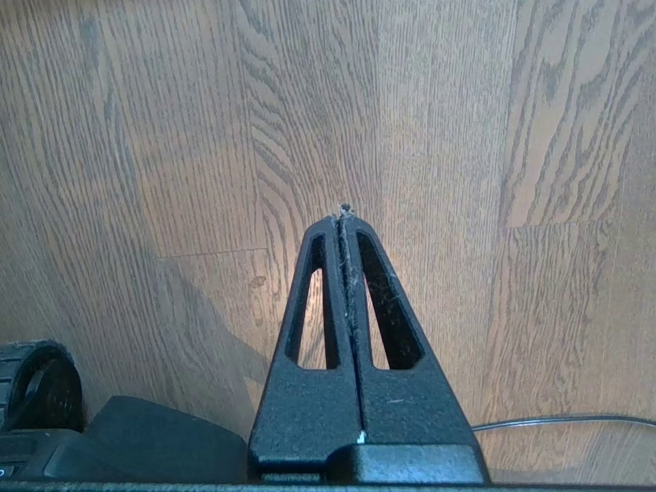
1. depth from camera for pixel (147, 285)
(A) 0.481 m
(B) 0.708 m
(A) 0.481 m
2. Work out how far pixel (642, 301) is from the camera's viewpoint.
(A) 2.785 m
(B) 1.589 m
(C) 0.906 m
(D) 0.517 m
(D) 0.517 m
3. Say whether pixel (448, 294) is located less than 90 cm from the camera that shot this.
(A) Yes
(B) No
(A) Yes
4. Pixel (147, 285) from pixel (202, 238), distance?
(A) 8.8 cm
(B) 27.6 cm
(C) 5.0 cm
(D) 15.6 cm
(A) 8.8 cm
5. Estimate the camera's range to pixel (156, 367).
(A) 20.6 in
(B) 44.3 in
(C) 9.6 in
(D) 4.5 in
(A) 20.6 in
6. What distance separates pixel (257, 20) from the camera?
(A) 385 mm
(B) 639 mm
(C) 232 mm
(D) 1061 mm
(A) 385 mm
